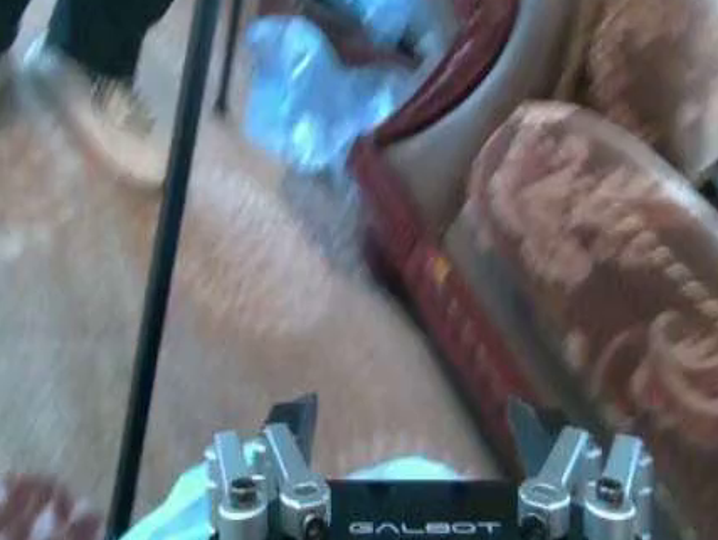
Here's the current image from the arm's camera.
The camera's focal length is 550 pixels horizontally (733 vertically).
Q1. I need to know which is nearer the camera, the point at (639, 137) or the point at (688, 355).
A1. The nearer one is the point at (688, 355).

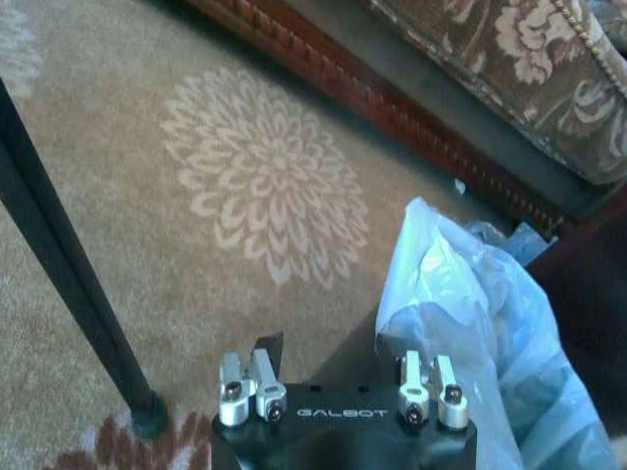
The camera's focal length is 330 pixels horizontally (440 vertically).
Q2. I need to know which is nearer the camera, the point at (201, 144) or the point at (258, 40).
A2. The nearer one is the point at (201, 144).

